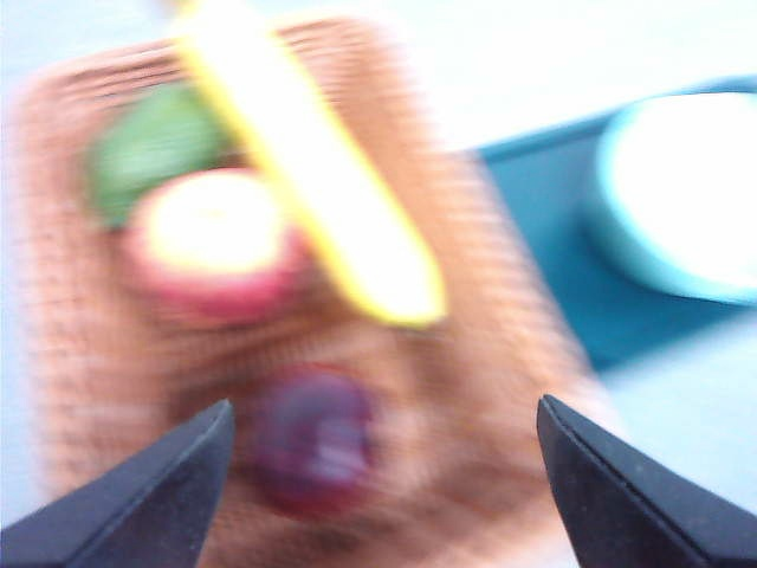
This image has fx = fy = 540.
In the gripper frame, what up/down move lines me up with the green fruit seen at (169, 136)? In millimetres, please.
46 up
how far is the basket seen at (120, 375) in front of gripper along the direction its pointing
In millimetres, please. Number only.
109
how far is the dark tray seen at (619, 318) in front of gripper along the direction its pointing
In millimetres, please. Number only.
178
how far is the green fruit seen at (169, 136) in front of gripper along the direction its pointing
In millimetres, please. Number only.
167
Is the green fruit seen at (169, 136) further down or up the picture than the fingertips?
up
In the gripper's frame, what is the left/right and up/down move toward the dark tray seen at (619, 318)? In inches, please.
5.2 to the right, then 2.2 down
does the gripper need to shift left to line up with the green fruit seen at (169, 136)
yes
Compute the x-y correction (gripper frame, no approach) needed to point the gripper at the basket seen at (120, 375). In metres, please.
0.122 to the left, then 0.053 down
